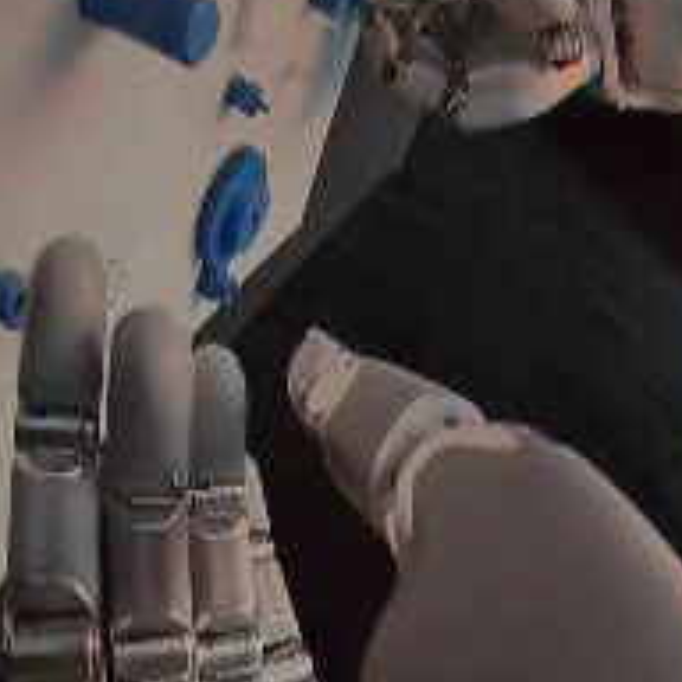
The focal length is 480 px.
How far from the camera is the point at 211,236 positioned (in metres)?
0.278

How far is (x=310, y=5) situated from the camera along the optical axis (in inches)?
10.49

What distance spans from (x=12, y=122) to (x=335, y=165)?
0.412m

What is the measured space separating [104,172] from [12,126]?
0.056 metres

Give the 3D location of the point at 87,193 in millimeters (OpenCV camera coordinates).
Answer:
(-95, -50, 173)

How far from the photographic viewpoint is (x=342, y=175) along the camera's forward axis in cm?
56.4

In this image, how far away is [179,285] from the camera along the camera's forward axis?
0.961 feet

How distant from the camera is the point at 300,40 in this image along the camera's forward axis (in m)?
0.282

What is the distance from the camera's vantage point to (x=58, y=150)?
0.148 meters

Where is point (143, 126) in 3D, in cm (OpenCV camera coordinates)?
(-7.9, -7.4, 19.1)

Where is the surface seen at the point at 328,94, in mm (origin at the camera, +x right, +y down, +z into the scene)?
(-11, -159, 382)

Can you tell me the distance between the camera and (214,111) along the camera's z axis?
0.787 ft

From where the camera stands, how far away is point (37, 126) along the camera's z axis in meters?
0.134

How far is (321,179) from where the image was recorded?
49.0 centimetres
